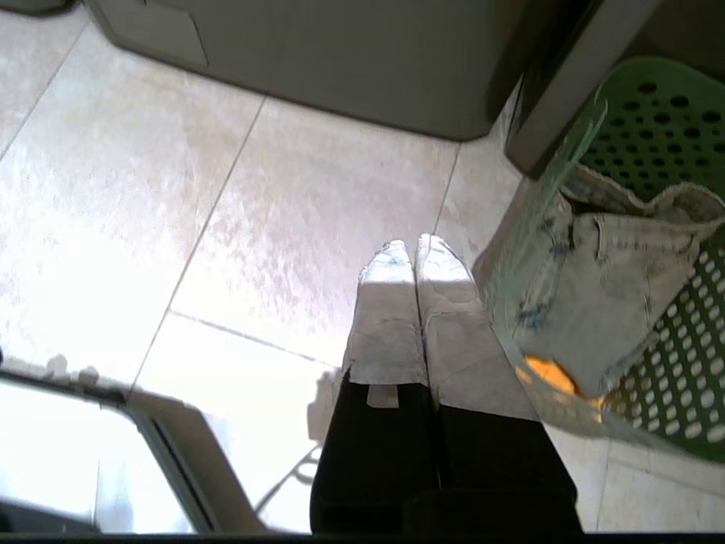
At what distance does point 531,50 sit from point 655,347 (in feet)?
1.420

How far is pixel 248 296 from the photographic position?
0.742 meters

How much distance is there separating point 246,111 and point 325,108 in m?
0.136

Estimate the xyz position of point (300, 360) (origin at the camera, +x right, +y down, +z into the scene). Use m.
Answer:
(-0.090, 0.128, 0.719)

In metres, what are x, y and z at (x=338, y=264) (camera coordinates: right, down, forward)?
(-0.038, -0.012, 0.768)

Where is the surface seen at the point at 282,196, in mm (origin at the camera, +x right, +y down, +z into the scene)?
(-129, -122, 795)

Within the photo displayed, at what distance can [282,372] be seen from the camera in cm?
71.1

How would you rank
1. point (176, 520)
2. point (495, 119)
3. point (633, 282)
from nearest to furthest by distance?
point (176, 520), point (633, 282), point (495, 119)

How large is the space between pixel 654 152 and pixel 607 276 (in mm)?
174

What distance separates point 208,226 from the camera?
770 millimetres

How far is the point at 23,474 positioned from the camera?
41.5cm

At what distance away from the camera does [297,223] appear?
2.569ft

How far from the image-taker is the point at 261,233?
77.4 centimetres

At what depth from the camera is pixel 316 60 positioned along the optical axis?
2.372 ft

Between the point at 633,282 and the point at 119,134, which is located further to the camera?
the point at 119,134

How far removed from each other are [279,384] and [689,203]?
0.618 m

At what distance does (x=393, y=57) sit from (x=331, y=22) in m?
0.096

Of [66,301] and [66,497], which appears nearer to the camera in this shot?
[66,497]

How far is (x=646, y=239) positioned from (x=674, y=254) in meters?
0.051

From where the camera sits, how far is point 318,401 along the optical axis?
703mm

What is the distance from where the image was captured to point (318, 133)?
0.835 metres

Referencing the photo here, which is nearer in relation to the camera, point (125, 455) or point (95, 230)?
point (125, 455)

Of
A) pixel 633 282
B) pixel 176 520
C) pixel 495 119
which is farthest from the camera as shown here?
pixel 495 119
